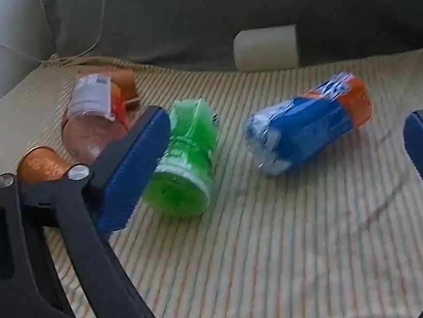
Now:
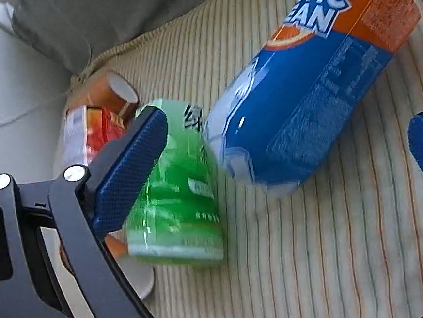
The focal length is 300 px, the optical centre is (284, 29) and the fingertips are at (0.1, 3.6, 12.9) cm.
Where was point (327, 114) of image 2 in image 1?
[319, 134]
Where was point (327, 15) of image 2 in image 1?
[334, 93]
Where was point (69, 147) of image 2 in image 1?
[84, 92]
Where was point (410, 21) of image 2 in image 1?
[367, 115]
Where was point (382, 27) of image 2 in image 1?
[355, 110]
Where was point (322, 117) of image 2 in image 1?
[317, 135]
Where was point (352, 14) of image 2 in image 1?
[345, 97]
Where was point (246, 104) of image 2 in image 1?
[287, 111]
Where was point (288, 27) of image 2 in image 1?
[313, 91]
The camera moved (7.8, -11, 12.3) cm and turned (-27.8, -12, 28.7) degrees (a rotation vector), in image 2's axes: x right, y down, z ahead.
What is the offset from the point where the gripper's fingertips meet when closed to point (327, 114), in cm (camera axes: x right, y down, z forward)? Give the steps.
In image 1: (319, 134)
Lens distortion: small
With the camera's turn undone = (319, 134) rotated by (27.8, 12, -28.7) degrees = (393, -56)
Parallax in y = -56 − 114 = -170 px
Pixels from centre = -56 − 29 = -85 px
Depth = (focal length × move down − pixels from centre × move ahead) / parallax = (300 × (-11) − (-85) × 12.3) / (-170) = (-3300 − (-1045.5)) / (-170) = -2254.5 / (-170) = 13.3 cm
Right of the camera ≈ 1.9 cm
Down from the camera ≈ 3.9 cm
Offset = (right, down, depth) − fingertips = (1.9, 3.9, 13.3) − (0.1, 3.6, 12.9) = (1.8, 0.3, 0.4) cm
Between the fingers? yes
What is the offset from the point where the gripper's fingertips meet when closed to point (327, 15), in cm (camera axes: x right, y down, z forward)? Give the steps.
In image 1: (334, 93)
Lens distortion: small
With the camera's turn undone = (334, 93) rotated by (27.8, 12, -28.7) degrees = (393, -104)
Parallax in y = -104 − 15 = -119 px
Pixels from centre = -104 − 29 = -133 px
Depth = (focal length × move down − pixels from centre × move ahead) / parallax = (300 × (-11) − (-133) × 12.3) / (-119) = (-3300 − (-1635.9)) / (-119) = -1664.1 / (-119) = 14.0 cm
Right of the camera = (x − centre x) × depth / focal length = (327 − 284) × 14.0 / 300 = 2.0 cm
Down from the camera = (y − centre y) × depth / focal length = (15 − 29) × 14.0 / 300 = -0.7 cm
Offset = (right, down, depth) − fingertips = (2.0, -0.7, 14.0) − (0.1, 3.6, 12.9) = (1.9, -4.3, 1.1) cm
Between the fingers? no
